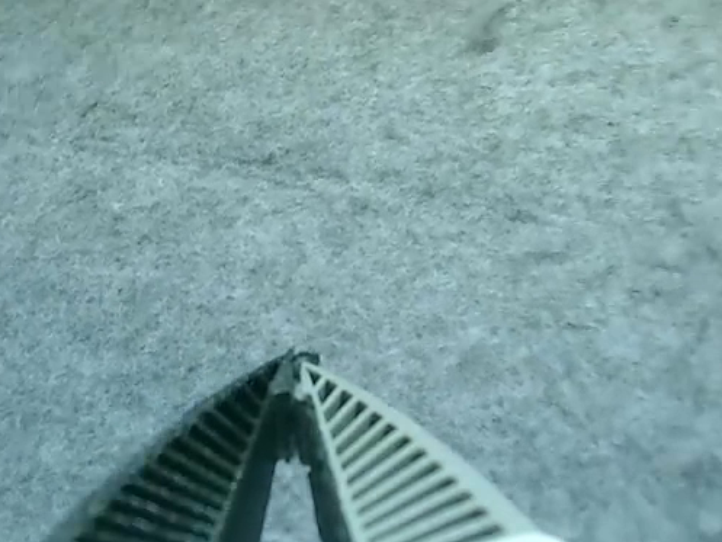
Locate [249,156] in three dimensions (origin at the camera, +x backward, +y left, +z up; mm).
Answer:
(-247, 43, 44)

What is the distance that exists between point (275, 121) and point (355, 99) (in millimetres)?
32

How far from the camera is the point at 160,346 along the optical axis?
215 millimetres

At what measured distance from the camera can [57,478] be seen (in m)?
0.199

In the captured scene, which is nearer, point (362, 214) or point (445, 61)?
point (362, 214)

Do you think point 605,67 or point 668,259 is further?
point 605,67

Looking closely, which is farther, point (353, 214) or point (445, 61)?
point (445, 61)

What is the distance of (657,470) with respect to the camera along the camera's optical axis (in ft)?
0.576

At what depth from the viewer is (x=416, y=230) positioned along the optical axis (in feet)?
0.724

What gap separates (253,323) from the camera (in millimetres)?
214

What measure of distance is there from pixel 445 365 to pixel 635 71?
129 millimetres

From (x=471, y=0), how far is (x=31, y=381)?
22.0 cm

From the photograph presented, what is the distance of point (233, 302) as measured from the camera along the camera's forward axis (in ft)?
0.716

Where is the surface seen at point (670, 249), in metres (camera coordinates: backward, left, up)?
(-0.204, -0.094, 0.007)

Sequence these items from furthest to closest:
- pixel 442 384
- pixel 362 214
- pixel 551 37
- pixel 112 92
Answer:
pixel 112 92
pixel 551 37
pixel 362 214
pixel 442 384

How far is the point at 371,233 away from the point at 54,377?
0.117m

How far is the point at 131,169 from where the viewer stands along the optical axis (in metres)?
0.253

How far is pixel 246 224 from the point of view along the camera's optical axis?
232mm

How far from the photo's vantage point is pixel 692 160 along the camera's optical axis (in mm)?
218

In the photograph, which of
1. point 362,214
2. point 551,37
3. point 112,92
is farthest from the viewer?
point 112,92

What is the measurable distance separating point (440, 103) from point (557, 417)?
12.1 centimetres

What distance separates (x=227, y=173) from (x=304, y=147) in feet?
0.101

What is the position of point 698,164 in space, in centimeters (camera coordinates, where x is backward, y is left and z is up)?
(-21.7, -10.8, 3.4)
